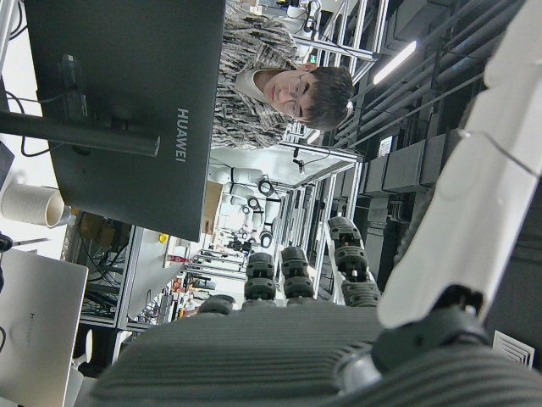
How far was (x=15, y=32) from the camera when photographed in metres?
0.717

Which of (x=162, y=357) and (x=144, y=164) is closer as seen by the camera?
(x=162, y=357)

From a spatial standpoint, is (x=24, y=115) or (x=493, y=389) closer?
(x=493, y=389)

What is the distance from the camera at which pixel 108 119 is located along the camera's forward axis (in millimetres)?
717

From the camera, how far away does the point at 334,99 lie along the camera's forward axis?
111.9cm

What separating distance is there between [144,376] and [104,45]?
0.660 meters

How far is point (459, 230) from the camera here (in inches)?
3.52

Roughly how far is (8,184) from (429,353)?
957 millimetres

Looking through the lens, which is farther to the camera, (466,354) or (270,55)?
(270,55)

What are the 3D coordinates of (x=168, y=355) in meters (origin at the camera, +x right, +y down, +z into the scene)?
(-0.025, 0.036, 0.094)

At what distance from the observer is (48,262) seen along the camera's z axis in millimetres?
837

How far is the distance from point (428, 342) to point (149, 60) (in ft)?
2.136

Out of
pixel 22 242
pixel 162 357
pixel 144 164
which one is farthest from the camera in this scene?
pixel 22 242

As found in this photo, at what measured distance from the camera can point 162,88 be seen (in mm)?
658

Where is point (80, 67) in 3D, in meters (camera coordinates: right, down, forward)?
(-0.322, -0.234, 0.660)

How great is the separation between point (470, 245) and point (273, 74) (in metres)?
1.245

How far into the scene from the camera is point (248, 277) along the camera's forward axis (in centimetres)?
21.8

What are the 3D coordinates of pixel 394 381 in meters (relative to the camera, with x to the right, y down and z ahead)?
(0.024, 0.035, 0.077)

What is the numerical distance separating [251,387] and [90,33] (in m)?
0.680

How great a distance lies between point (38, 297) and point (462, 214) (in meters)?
0.953

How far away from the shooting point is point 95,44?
0.630 meters

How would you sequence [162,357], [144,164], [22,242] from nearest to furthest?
[162,357]
[144,164]
[22,242]

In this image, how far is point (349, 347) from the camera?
0.318ft
